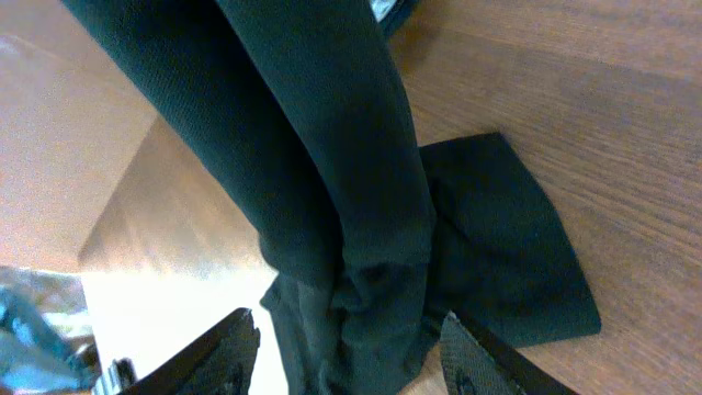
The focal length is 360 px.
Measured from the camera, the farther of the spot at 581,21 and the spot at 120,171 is the spot at 120,171.
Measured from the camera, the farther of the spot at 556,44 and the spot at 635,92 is the spot at 556,44.
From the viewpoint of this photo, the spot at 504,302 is 0.243 m away.
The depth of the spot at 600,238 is 0.235 m.
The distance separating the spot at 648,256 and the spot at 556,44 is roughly 0.179 m.
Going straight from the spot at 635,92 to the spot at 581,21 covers 0.079 m.
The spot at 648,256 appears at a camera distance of 0.218 m.
